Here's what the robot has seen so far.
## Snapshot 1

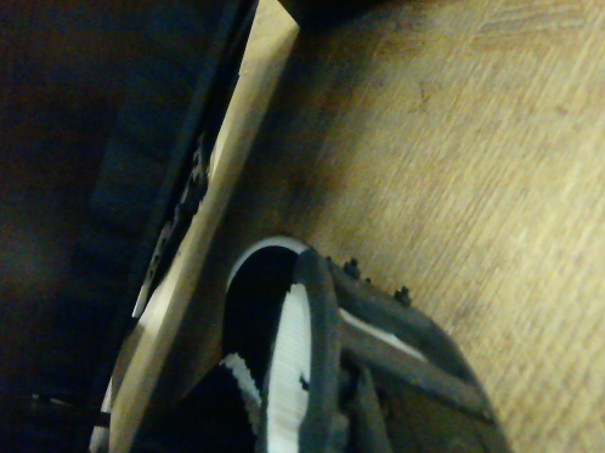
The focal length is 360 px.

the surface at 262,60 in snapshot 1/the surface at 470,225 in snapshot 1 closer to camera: The surface at 470,225 in snapshot 1.
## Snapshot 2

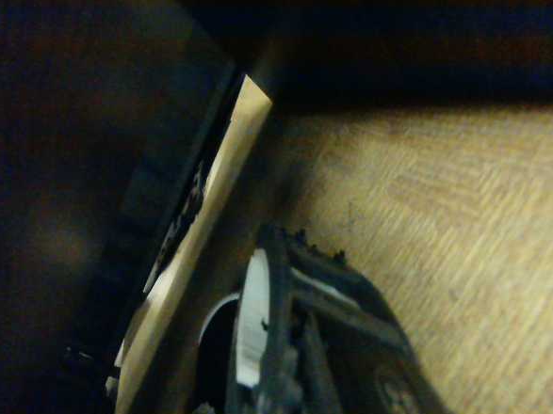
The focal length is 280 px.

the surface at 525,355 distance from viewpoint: 6.2 cm.
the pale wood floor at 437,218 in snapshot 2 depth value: 8.5 cm.
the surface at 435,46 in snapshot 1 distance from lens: 11.6 cm.
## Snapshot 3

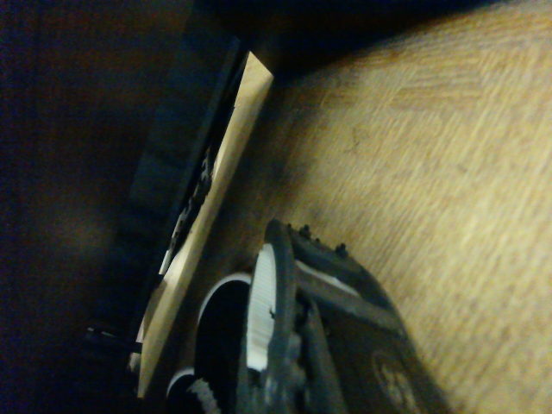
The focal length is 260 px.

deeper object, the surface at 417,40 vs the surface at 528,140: The surface at 417,40.
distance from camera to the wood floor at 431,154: 7.2 cm.
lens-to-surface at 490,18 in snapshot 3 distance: 7.0 cm.
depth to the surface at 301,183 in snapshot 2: 15.1 cm.
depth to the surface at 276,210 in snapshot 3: 14.4 cm.
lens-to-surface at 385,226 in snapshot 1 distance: 10.9 cm.
